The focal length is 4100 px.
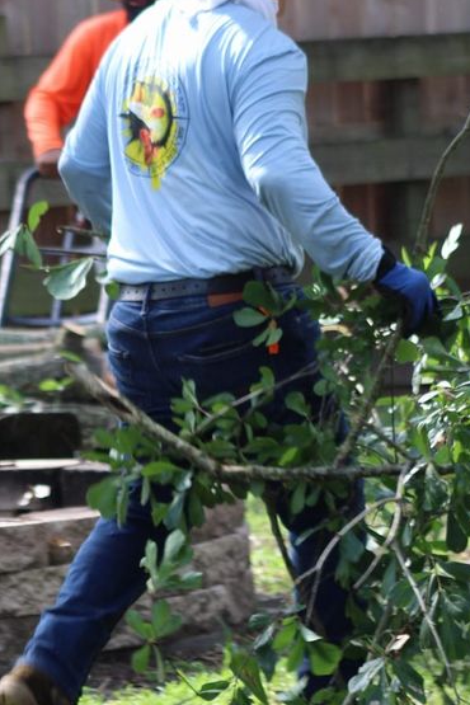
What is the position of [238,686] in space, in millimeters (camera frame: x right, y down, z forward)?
(7, 737, 9056)

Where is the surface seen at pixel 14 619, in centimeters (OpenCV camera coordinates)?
(-61, 74, 1145)

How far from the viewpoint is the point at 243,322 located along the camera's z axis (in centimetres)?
901

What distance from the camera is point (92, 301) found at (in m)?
17.8

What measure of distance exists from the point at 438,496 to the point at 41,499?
11.3 ft

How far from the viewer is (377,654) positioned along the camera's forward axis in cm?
883

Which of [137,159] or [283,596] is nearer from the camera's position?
[137,159]

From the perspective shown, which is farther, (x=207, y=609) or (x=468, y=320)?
(x=207, y=609)

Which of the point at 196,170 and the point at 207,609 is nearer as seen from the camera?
the point at 196,170

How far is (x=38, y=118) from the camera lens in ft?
53.2

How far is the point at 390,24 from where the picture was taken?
63.4ft

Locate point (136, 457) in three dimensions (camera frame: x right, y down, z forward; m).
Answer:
(-0.22, 0.24, 9.38)

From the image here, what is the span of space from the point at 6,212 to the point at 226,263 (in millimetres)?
8484

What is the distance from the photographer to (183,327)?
30.4 ft

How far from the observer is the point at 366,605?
9.34m

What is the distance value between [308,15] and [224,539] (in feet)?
24.0

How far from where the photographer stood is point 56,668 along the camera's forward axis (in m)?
9.32

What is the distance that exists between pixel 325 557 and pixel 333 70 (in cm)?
980

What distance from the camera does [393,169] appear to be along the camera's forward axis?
61.7ft

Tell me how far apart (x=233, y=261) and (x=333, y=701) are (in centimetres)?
101

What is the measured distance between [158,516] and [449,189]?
1073 centimetres
